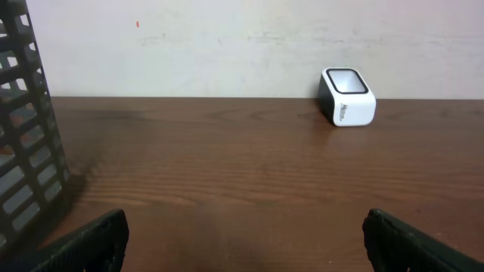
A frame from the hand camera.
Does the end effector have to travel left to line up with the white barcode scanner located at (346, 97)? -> No.
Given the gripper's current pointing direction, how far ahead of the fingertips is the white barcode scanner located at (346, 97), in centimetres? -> ~39.1 centimetres.
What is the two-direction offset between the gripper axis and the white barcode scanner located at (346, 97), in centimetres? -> Right by 19.9 centimetres, down by 7.0 centimetres.
